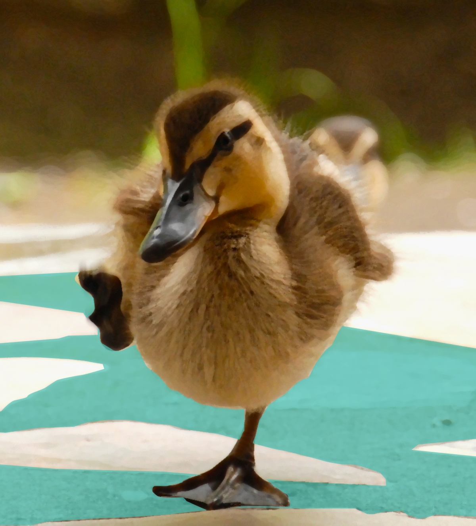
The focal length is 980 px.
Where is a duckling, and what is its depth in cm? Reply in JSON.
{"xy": [233, 271], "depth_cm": 30.1}
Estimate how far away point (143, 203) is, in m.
0.323
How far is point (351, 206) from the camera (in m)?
0.326
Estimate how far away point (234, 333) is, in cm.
29.8
